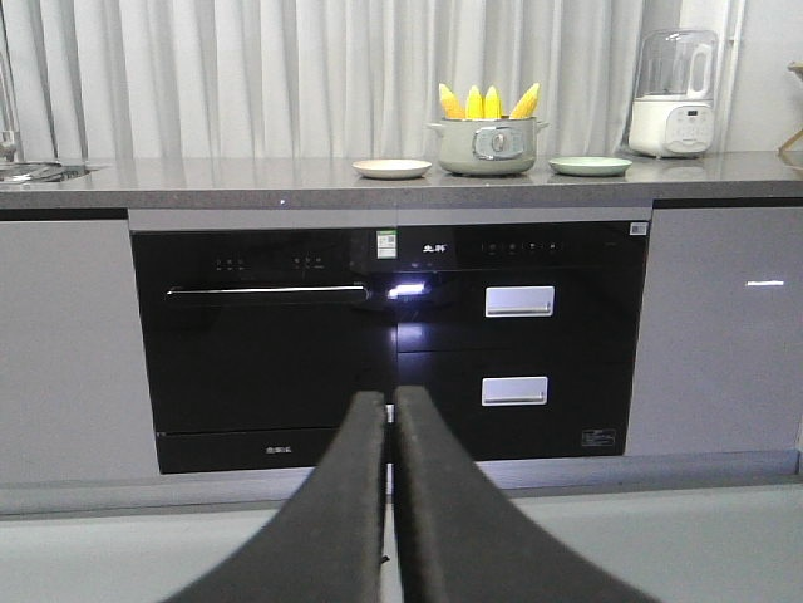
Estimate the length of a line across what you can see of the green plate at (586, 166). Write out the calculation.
Real size: about 18.3 cm
Opposite edges: (550, 166), (630, 166)
Size in the image = 630 - 550 = 80 px
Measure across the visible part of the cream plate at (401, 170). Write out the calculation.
Real size: about 17.4 cm
Opposite edges: (355, 170), (428, 170)
Size in the image = 428 - 355 = 73 px
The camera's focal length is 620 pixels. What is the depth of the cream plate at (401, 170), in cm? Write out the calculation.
Depth = focal length * real size / size in the image = 620 * 17.4 / 73 = 147.8 cm
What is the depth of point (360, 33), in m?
1.86
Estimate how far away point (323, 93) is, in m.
1.90
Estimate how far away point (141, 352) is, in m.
1.43
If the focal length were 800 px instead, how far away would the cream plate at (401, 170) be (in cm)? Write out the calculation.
Depth = focal length * real size / size in the image = 800 * 17.4 / 73 = 190.7 cm
